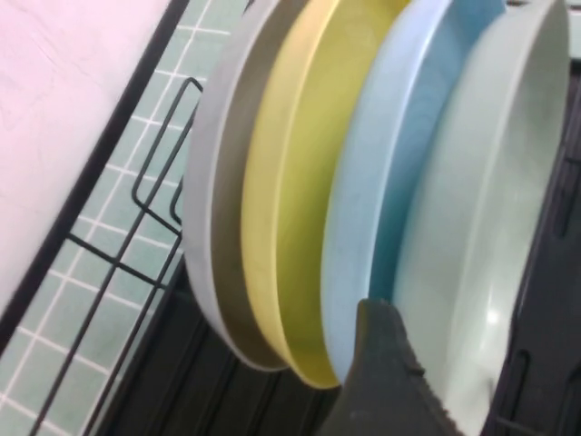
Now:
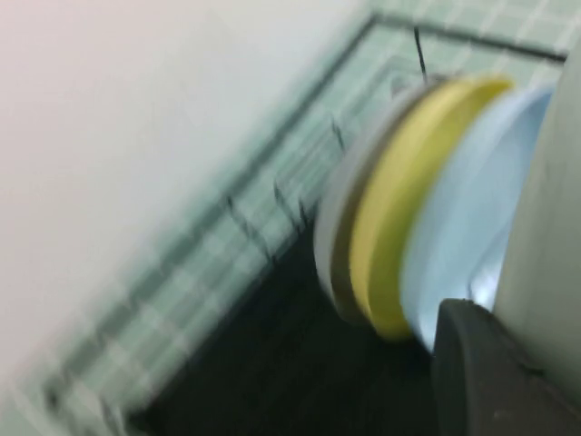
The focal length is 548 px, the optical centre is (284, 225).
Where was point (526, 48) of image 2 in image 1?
out of view
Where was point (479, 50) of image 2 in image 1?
out of view
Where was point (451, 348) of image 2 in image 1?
on the gripper
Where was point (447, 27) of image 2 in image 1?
out of view
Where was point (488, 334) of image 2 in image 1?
on the gripper
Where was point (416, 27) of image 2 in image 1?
out of view
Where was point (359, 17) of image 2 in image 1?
out of view
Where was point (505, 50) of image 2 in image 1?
out of view
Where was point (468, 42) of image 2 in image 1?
out of view
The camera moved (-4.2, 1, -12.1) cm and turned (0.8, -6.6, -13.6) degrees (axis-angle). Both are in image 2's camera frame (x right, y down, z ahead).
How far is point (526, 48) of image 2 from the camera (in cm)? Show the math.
Match in image 1: out of view, so can't triangulate
Depth ≈ 53.6 cm
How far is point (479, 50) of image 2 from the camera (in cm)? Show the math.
Match in image 1: out of view, so can't triangulate
Depth ≈ 55.9 cm
